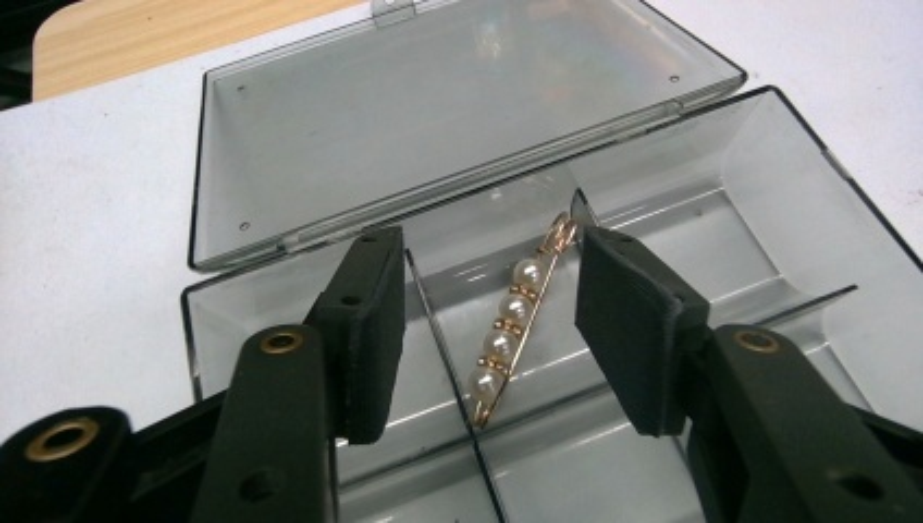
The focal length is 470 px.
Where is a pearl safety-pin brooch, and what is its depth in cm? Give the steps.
Position in the image: (503, 343)
Edge pixels: (476, 402), (562, 214)
Size in pixels = sqrt((562 - 476)**2 + (402 - 214)**2) = 207 px
Real size ~ 7.0 cm
Distance from the camera = focal length * real size / size in pixels = 470 * 7.0 / 207 = 15.9 cm
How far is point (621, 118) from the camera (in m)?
0.145
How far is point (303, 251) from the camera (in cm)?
13.6
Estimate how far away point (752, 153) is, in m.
0.154
